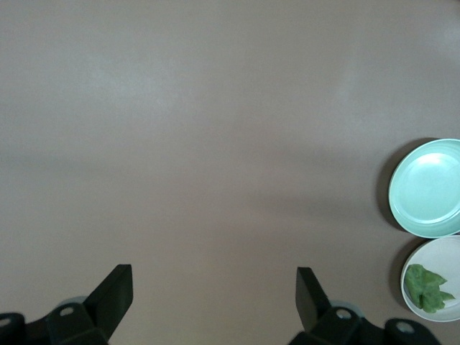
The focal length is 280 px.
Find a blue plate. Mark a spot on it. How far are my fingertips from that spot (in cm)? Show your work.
Where the fingertips would meet: at (214, 280), depth ≈ 16.4 cm
Blue plate: at (424, 194), depth ≈ 55.1 cm
Forward = object depth - fingertip depth = 55.1 - 16.4 = 38.7 cm
Right of the fingertips ≈ 39.4 cm
Down from the fingertips ≈ -2.5 cm
Distance = √(forward² + right² + down²) = √(38.7² + 39.4² + (-2.5)²) = 55.3 cm
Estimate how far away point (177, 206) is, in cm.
55.9
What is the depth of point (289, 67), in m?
0.51
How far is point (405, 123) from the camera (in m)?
0.53
